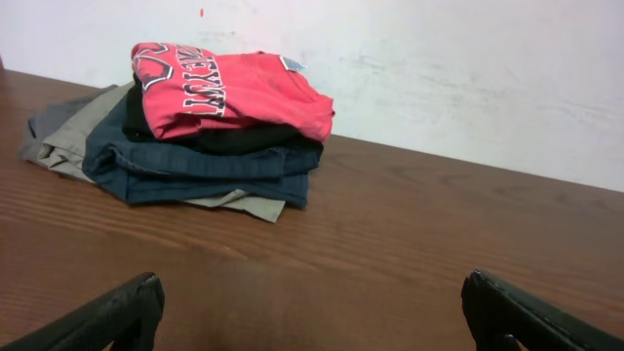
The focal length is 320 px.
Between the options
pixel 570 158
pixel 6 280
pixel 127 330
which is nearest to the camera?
pixel 127 330

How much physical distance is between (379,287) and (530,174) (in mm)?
528

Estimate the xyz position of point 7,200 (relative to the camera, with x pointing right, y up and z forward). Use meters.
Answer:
(-0.317, -0.025, 0.324)

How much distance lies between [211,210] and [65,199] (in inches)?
6.02

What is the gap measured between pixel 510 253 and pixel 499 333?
1.319ft

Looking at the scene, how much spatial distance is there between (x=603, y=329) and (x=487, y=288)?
387mm

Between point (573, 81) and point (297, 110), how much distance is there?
52.5 cm

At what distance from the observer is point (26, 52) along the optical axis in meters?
0.56

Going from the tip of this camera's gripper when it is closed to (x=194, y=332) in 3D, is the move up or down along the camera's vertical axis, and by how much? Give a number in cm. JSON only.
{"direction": "down", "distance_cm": 8.9}

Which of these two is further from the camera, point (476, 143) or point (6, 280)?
point (476, 143)

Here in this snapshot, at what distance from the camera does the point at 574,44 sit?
1.742ft

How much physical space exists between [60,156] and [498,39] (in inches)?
25.78

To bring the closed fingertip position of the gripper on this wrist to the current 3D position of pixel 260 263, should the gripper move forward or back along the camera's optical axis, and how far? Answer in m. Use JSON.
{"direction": "forward", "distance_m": 0.223}

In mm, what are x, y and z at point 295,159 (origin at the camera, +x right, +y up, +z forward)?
(-22, 20, 378)

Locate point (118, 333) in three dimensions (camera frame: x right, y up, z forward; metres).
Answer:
(-0.047, -0.038, 0.074)

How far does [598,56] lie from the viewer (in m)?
0.54

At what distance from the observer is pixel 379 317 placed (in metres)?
0.29

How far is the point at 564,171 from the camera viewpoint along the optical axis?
0.65 metres

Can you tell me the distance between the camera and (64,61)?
569mm

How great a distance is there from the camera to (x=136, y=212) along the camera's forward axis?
345 millimetres

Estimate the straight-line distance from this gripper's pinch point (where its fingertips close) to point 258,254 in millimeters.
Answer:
244

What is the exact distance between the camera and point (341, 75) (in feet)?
1.86

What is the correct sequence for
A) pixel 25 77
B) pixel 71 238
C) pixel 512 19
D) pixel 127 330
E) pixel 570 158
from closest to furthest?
1. pixel 127 330
2. pixel 71 238
3. pixel 512 19
4. pixel 25 77
5. pixel 570 158

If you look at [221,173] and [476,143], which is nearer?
[221,173]

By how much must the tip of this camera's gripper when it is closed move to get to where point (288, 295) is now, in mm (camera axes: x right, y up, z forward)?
(-23, -77, 197)

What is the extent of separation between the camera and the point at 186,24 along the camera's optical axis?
0.53 meters

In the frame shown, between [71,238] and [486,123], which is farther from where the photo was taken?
[486,123]
